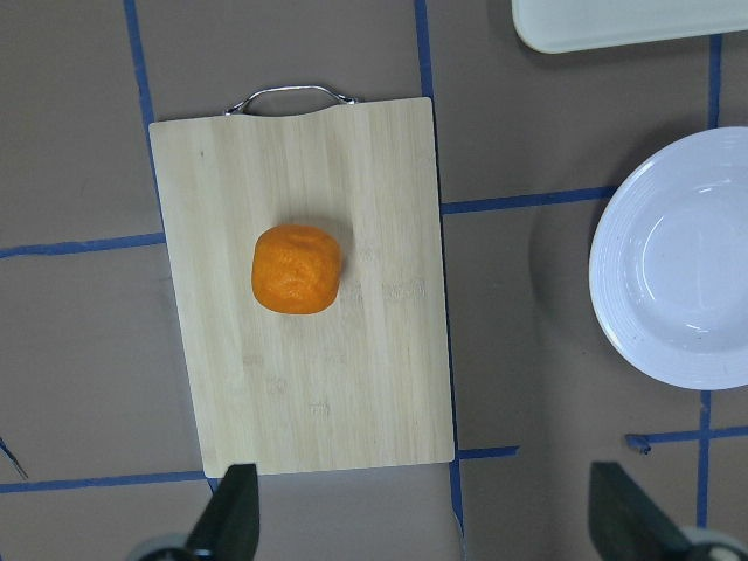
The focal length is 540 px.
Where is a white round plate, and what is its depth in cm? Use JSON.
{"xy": [669, 257], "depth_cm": 47.2}
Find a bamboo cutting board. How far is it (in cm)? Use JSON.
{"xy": [336, 388], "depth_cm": 49.9}
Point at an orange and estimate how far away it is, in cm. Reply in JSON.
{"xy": [297, 263], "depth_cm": 41.6}
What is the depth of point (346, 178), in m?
0.46
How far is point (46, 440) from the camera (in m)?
0.53
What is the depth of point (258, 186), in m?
0.46
